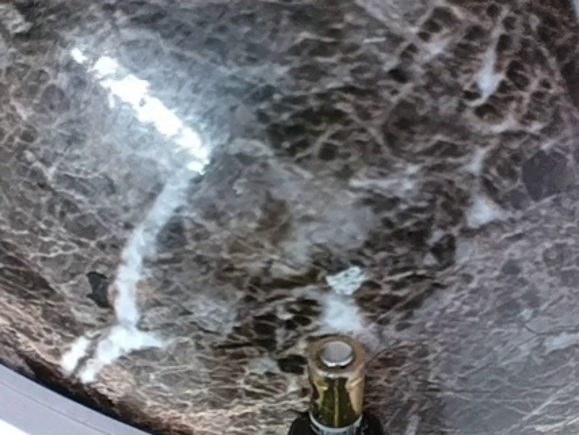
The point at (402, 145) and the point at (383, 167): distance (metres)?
0.004m
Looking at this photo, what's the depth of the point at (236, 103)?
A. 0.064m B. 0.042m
A
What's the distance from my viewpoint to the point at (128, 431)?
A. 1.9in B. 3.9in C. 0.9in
B
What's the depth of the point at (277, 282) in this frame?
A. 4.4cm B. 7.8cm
B
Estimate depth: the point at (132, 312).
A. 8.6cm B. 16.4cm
A
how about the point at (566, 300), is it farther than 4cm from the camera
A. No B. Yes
B
